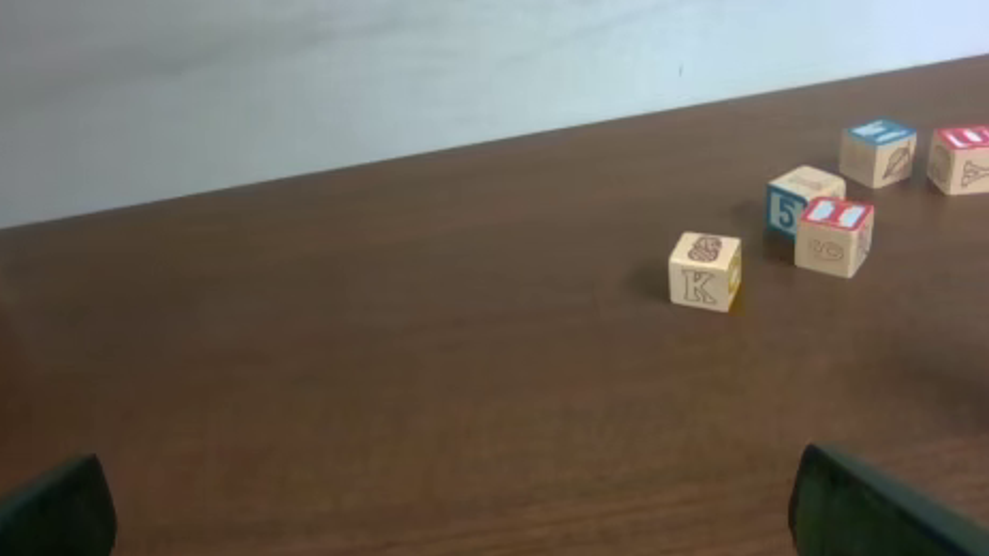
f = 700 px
Operator: Could you work out how far sideways the hand has to go to line up with the dog block at (970, 150)?
Robot: right: 30.0 centimetres
Operator: Compute the distance along the gripper's forward axis from the finger tips to the dog block at (970, 150).
Robot: 31.2 centimetres
